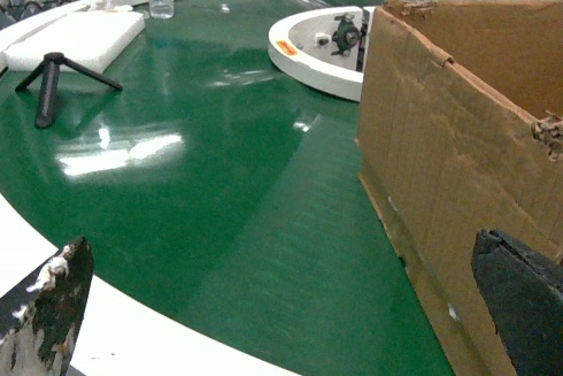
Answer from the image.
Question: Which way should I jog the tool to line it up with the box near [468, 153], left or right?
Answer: right

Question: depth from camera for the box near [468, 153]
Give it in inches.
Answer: 11.3

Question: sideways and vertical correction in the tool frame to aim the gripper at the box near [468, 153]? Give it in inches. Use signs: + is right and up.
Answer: (5.1, -3.2)

